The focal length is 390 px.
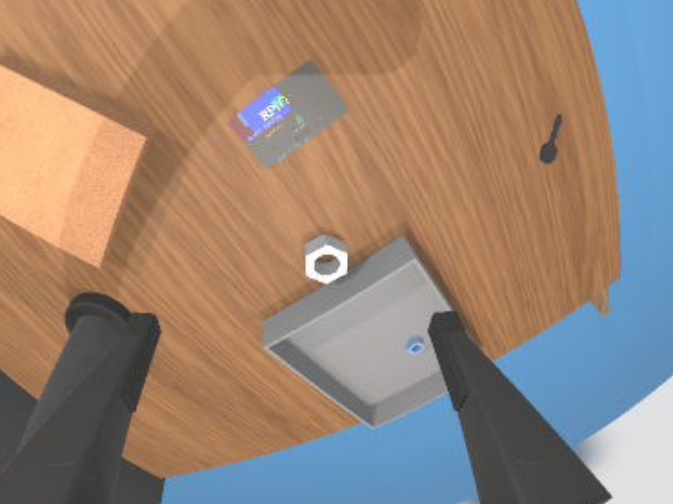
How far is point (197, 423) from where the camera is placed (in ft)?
1.72

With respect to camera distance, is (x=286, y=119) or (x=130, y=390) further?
(x=286, y=119)

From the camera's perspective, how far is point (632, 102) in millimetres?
1289

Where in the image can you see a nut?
(331, 266)

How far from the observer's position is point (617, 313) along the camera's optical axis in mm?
2080

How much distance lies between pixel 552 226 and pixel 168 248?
0.42 m

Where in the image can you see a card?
[288, 115]

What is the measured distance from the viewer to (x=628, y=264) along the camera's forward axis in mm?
1838

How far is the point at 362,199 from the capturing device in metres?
0.35

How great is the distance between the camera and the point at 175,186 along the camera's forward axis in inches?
12.54

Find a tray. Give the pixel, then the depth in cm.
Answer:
(366, 337), 45.0 cm

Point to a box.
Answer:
[55,159]

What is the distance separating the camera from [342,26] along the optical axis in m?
0.27

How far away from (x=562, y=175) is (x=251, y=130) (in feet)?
1.07

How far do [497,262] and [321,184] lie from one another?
22.8 cm

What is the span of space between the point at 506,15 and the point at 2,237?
55.8 cm

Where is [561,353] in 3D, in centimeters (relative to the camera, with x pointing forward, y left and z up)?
(216.4, -144.4, -67.7)

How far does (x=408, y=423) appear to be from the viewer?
227.0cm

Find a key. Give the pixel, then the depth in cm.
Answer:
(550, 146), 34.6 cm

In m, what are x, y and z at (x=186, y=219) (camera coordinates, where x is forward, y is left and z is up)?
(0.338, 0.138, 0.029)
